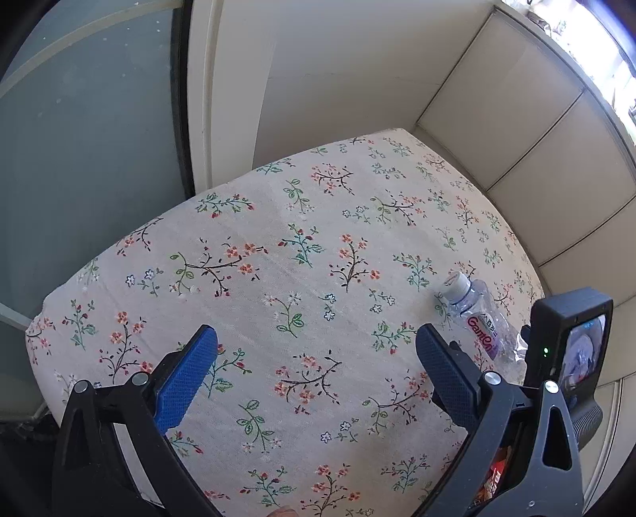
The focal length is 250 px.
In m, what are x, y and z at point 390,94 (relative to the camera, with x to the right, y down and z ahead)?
(0.198, -0.450, 0.537)

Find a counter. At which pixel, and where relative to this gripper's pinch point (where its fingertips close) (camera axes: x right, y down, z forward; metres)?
(258,222), offset (-0.053, -0.068, 0.087)

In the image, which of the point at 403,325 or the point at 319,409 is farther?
the point at 403,325

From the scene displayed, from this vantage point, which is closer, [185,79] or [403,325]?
[185,79]

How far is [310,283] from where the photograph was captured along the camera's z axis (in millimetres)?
209

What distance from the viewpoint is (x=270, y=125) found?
381 mm

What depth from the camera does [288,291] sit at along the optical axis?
20.0 cm

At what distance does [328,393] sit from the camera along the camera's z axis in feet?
0.568

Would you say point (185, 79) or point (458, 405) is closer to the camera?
point (458, 405)

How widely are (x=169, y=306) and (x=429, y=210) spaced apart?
31.2 cm

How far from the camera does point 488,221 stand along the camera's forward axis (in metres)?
0.329

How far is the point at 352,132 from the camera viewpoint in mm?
603

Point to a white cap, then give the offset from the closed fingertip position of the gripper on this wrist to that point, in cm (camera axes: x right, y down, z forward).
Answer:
[456,284], offset (14.1, -1.0, 9.0)

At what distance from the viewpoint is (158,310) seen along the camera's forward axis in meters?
0.161

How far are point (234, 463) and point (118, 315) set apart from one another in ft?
0.478

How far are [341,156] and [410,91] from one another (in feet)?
1.788

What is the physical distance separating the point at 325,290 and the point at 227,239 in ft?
0.315

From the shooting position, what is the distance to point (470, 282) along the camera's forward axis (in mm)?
218

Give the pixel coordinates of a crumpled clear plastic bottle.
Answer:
(477, 322)

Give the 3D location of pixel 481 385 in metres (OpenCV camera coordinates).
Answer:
(0.055, 0.042, 0.061)
